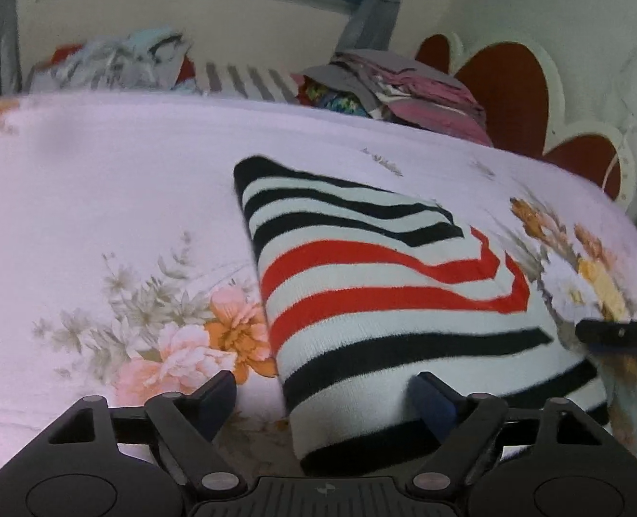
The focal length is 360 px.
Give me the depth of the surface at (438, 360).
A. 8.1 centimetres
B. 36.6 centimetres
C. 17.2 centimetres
C
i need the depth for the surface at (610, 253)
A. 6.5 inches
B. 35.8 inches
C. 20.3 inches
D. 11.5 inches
C
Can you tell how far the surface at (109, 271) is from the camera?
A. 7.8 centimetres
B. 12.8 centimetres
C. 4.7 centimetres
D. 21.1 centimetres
D
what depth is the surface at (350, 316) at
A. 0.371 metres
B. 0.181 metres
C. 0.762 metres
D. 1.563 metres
B
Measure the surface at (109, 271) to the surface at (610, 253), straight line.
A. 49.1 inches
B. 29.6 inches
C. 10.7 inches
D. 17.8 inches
B
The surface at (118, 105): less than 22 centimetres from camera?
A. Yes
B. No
B
